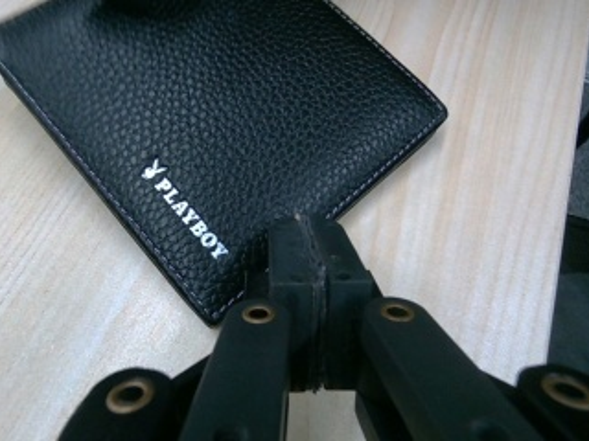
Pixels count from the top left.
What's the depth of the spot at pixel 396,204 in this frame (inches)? ~4.9 inches
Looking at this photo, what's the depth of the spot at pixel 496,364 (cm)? ~10.7 centimetres
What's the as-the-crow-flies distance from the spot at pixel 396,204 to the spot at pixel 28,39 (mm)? ~116 millimetres
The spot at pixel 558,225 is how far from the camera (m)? ~0.125 metres
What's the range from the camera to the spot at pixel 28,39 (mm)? ~104 millimetres
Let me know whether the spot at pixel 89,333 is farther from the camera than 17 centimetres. No
